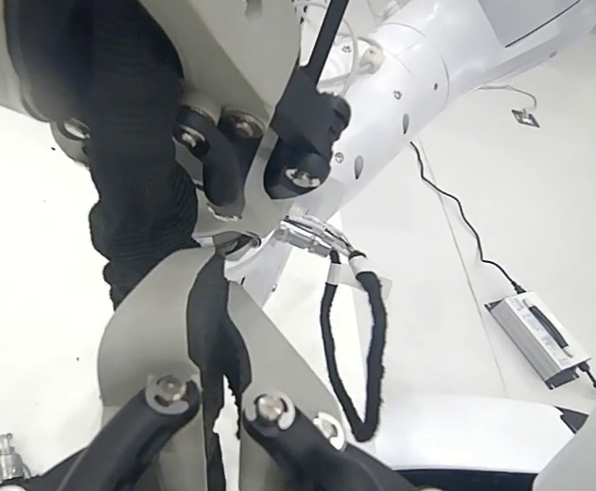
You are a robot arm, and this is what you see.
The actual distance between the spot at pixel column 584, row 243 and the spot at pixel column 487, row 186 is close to 0.41 meters.
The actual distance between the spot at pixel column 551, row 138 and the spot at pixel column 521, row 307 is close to 1.36 meters.
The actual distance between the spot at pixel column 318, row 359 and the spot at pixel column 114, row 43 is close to 0.38 meters.
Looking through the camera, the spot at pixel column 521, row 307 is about 1.42 meters away.
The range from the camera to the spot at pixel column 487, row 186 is 1.96 meters.
